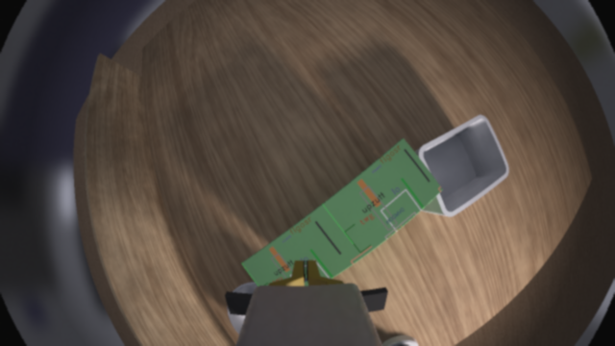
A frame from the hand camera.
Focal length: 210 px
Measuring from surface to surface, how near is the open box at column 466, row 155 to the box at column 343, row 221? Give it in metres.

0.010 m

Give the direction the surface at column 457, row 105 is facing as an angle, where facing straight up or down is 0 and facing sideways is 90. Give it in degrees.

0°

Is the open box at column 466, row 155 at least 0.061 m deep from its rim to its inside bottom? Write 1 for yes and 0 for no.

1

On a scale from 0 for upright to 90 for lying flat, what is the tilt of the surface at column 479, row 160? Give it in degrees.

0°

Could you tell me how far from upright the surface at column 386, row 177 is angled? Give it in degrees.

90°

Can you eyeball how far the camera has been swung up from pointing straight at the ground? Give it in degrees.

13°

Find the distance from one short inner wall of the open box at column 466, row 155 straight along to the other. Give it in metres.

0.134 m

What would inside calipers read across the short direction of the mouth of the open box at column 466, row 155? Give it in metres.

0.092 m

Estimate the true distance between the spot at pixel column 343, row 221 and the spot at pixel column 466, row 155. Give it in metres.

0.296 m

